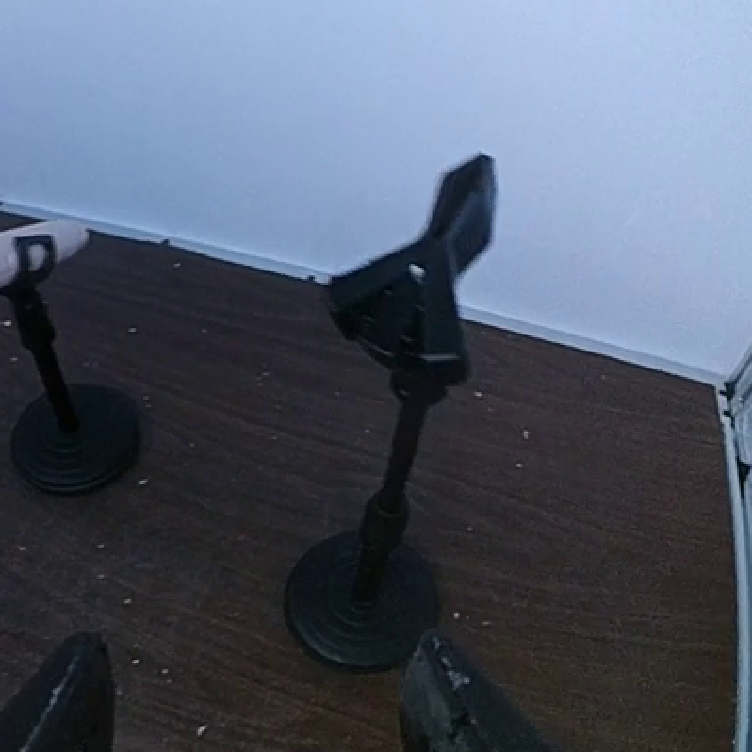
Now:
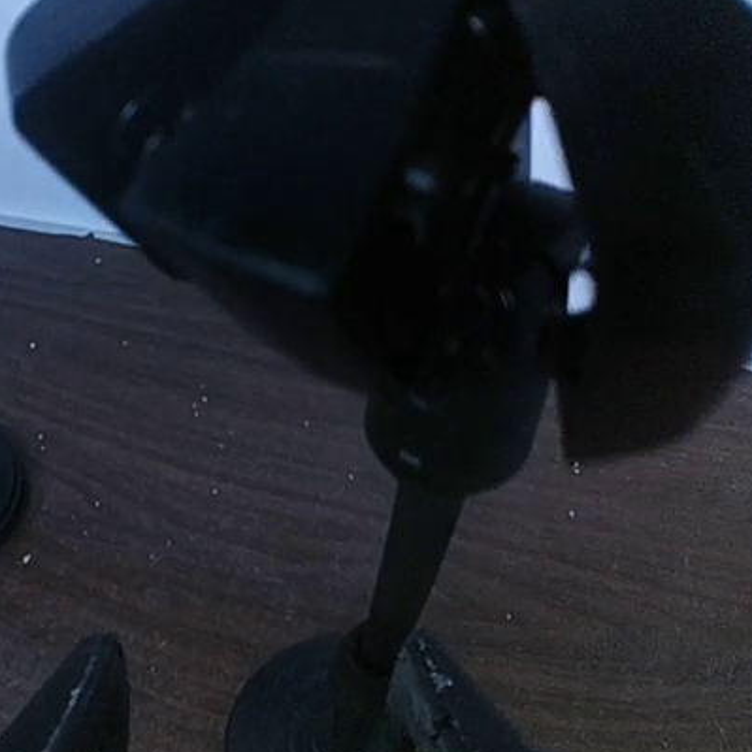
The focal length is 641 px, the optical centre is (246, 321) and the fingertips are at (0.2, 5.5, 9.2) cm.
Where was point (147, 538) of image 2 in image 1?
[228, 468]
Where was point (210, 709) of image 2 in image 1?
[274, 578]
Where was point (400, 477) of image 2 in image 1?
[400, 400]
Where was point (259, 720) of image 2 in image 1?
[307, 583]
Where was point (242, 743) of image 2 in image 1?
[296, 599]
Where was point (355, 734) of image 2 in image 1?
[369, 583]
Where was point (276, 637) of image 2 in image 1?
[316, 534]
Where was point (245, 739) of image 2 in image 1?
[298, 596]
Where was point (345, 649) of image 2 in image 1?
[369, 505]
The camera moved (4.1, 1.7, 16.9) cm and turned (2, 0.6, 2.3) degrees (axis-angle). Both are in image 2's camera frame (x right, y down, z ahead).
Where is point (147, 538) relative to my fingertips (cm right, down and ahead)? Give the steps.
Match in image 1: (228, 468)
Lens distortion: too large to triangulate
Depth by eye: about 34.1 cm
Right of the camera: about -5.5 cm
Down from the camera: about 12.1 cm
Offset = (right, down, depth) - fingertips = (-5.5, 12.1, 34.1) - (0.2, 5.5, 9.2) = (-5.7, 6.6, 24.9) cm
If I closed now, would that point be between the fingertips? no
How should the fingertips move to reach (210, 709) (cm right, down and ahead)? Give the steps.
Match in image 1: (274, 578)
Lens distortion: too large to triangulate
Depth by eye: about 26.7 cm
Right of the camera: about -1.7 cm
Down from the camera: about 18.6 cm
Offset = (right, down, depth) - fingertips = (-1.7, 18.6, 26.7) - (0.2, 5.5, 9.2) = (-1.9, 13.1, 17.5) cm
If I closed now, would that point be between the fingertips? no
